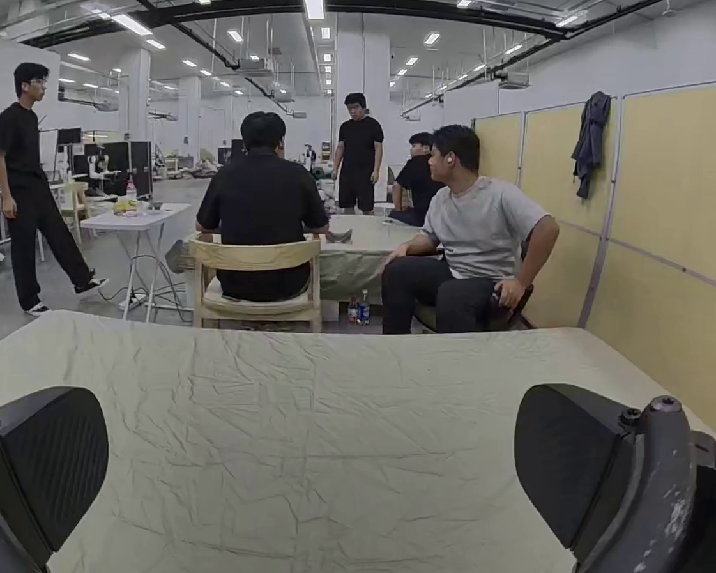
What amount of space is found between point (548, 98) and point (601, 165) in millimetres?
8069

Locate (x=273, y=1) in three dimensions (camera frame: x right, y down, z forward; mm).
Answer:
(-1329, -4689, 4604)

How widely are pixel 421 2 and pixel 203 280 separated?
6.07 metres

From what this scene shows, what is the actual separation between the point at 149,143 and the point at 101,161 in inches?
46.59

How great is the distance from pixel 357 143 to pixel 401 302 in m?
2.47

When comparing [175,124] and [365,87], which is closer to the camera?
[365,87]

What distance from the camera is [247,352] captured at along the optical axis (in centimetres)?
102.3

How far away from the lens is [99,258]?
119.98 inches

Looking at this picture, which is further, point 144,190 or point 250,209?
point 144,190

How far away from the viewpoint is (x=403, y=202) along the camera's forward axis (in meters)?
3.03

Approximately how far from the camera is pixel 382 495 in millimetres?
602

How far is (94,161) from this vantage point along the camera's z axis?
4820 mm

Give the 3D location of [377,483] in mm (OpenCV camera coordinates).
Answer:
(44, 371, 629)

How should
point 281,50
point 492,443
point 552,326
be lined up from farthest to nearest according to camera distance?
point 281,50, point 552,326, point 492,443

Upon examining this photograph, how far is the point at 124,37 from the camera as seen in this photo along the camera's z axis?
5.18 metres

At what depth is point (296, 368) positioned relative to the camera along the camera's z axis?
3.178ft

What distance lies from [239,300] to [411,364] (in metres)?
0.80

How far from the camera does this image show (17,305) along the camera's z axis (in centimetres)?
189.4

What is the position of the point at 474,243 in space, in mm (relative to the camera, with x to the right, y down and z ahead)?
(490, -165, 1476)

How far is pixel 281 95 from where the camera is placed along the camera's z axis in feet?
22.38

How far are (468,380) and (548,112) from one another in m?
1.83

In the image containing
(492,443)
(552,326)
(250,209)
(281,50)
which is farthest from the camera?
(281,50)

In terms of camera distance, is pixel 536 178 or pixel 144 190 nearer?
pixel 536 178
